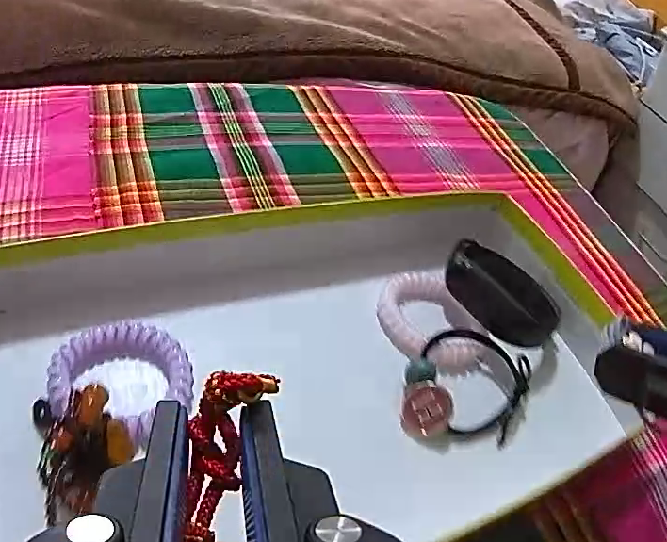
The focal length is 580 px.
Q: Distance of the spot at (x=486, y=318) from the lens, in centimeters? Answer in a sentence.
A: I'd estimate 25.9cm.
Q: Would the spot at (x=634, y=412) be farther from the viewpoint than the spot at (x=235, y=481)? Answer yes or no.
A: Yes.
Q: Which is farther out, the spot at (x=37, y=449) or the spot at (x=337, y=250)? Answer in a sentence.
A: The farther one is the spot at (x=337, y=250).
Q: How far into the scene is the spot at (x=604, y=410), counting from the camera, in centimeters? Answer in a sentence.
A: It's 26.1cm away.
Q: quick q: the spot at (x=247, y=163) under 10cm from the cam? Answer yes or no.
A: No.
